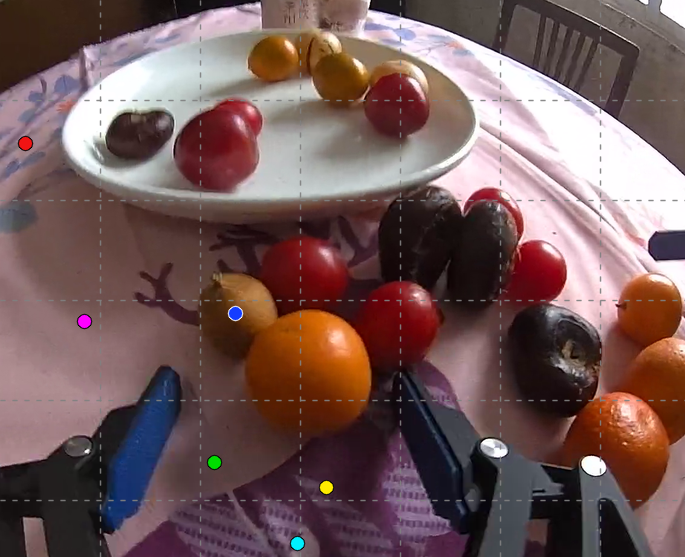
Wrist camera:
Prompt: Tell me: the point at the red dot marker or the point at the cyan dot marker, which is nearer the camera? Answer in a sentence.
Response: When the point at the red dot marker and the point at the cyan dot marker are compared by distance to the camera, the closer is the point at the cyan dot marker.

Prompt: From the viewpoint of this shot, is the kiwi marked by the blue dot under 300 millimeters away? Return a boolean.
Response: True

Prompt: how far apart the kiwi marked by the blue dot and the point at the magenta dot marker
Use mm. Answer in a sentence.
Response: A straight line from the kiwi marked by the blue dot to the point at the magenta dot marker would be 72 millimeters long.

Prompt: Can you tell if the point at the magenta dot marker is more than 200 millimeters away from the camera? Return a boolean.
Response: False

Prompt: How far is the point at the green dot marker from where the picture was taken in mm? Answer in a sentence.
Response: The point at the green dot marker sits 103 millimeters from the camera.

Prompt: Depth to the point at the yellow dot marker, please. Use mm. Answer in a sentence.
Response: The point at the yellow dot marker sits 104 millimeters from the camera.

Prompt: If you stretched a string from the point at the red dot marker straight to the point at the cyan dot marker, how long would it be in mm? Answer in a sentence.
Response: The point at the red dot marker and the point at the cyan dot marker sit about 340 millimeters from each other.

